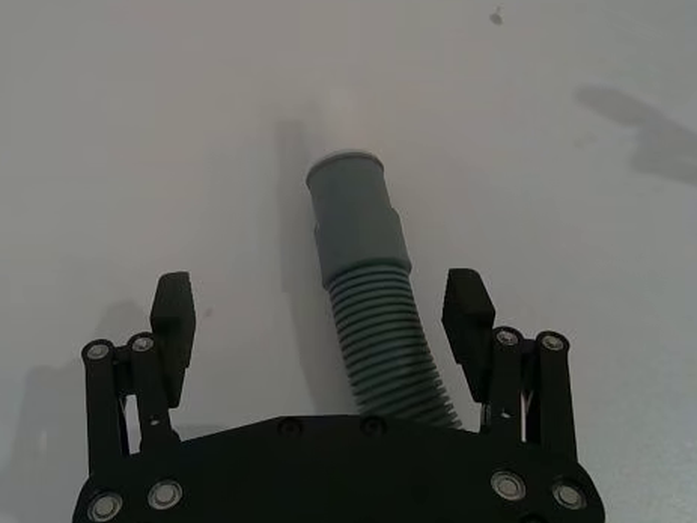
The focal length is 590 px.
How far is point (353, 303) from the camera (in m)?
0.172
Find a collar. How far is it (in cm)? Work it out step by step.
Position in the image: (353, 213)
Edges: (315, 224), (393, 208)
Size in pixels = sqrt((393 - 315)**2 + (224 - 208)**2) = 80 px
Physical size ~ 2.5 cm
Distance = focal length * physical size / size in pixels = 590 * 2.5 / 80 = 18.4 cm
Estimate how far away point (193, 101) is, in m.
0.259
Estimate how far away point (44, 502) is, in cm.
18.5
